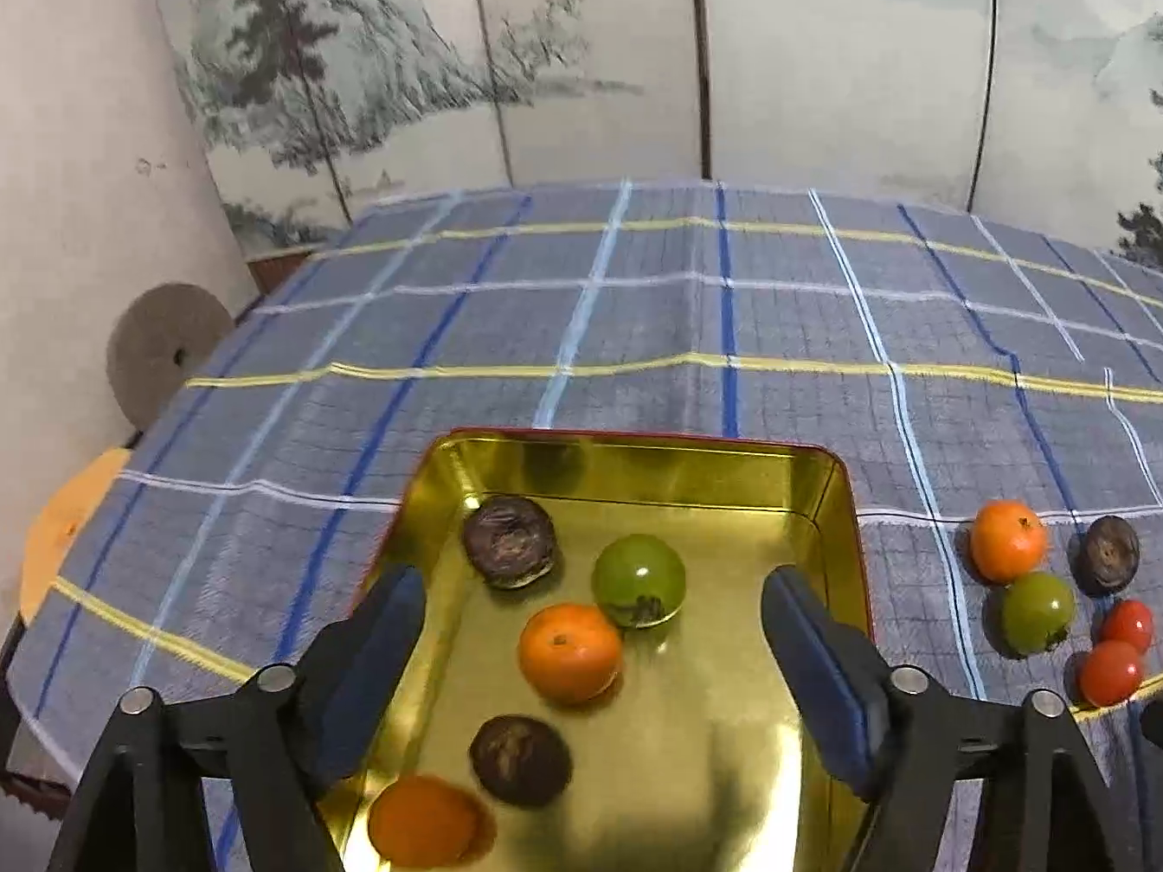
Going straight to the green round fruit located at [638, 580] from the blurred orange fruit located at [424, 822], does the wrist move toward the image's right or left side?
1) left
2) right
2
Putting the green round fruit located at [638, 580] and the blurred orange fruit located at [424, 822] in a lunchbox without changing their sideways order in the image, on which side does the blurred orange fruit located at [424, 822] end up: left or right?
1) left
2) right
1
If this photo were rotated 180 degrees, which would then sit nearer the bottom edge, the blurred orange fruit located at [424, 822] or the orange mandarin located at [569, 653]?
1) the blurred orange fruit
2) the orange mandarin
2
